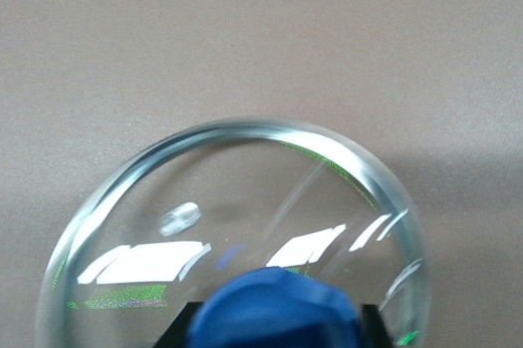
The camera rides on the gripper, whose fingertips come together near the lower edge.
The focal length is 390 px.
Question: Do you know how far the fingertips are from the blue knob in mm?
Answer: Approx. 42 mm

